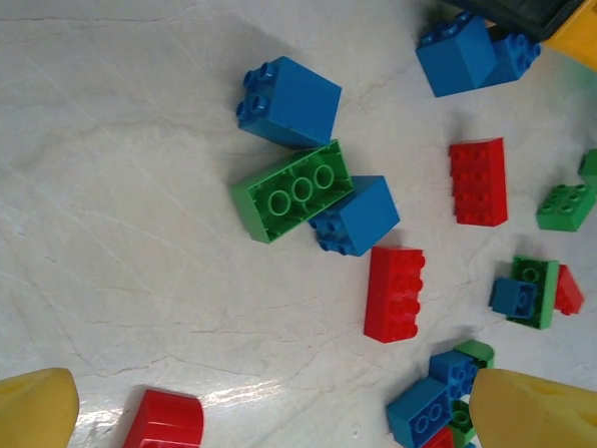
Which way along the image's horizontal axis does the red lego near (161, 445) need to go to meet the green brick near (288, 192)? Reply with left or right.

right

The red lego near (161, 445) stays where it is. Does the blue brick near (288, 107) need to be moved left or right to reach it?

left

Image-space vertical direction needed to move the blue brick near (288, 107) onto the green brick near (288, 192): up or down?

down

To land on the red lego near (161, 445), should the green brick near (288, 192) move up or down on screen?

down

